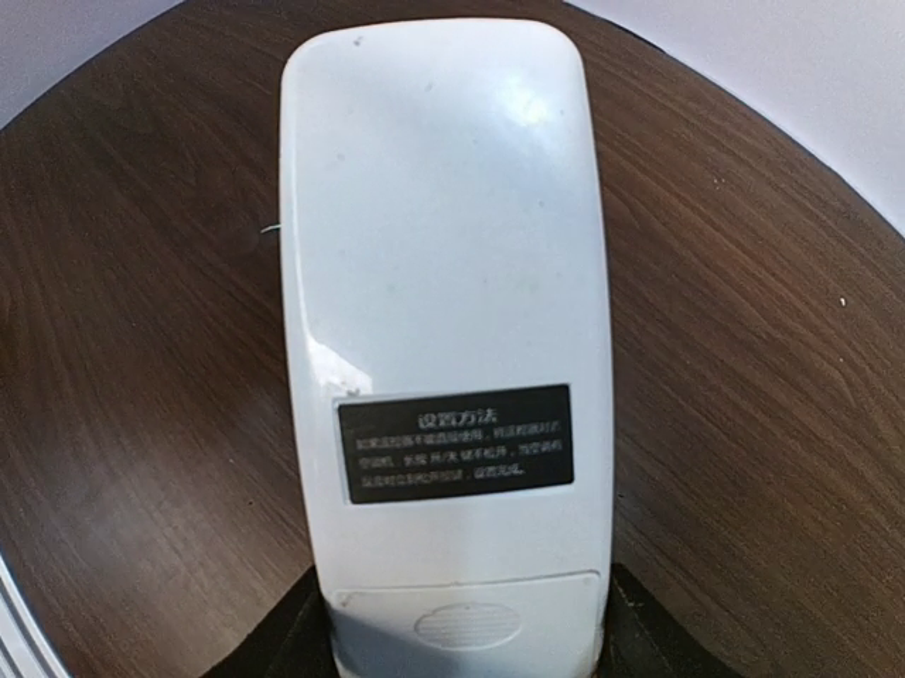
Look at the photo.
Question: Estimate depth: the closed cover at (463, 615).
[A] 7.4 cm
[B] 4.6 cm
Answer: A

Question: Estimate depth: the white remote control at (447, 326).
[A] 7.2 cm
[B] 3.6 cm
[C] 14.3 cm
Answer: A

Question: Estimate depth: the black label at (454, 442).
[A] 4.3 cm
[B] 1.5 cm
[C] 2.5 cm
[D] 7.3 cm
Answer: D

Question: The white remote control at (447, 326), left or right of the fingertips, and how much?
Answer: Left: 0.3 cm

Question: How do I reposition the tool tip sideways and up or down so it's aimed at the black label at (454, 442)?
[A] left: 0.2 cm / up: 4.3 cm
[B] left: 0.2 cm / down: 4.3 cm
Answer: A

